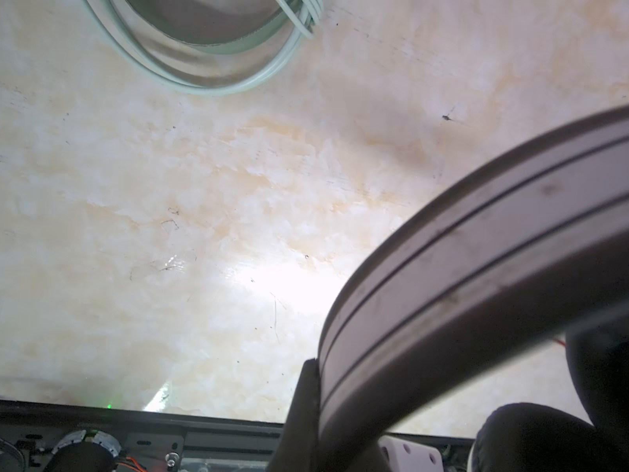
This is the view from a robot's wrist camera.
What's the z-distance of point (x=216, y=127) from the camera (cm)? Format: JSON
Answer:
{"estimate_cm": 24.8}
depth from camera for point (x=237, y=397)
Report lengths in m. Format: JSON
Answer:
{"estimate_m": 0.350}
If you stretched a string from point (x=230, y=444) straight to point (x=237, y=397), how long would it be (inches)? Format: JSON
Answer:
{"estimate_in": 2.9}
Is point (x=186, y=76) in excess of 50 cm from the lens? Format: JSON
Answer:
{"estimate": false}
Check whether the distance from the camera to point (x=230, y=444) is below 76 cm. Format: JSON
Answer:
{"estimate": true}
